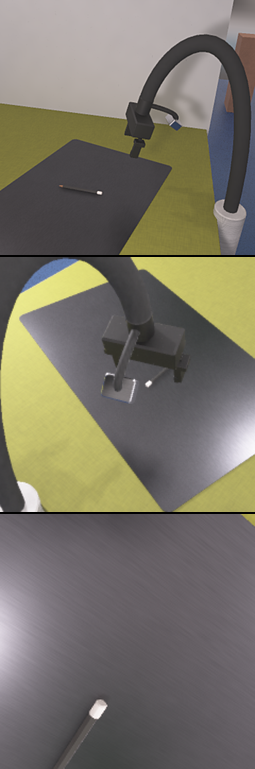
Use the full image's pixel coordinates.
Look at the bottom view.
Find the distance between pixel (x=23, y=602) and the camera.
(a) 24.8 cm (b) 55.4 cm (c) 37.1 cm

(a)

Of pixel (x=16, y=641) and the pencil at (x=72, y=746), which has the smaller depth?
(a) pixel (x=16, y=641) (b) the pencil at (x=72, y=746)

(a)

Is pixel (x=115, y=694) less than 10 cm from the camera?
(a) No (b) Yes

(a)

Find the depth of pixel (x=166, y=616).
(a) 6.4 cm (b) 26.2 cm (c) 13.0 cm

(b)

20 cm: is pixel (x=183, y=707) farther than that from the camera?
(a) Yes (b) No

(a)

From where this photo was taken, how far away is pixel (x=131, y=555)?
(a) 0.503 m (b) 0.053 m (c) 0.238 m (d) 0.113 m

(c)

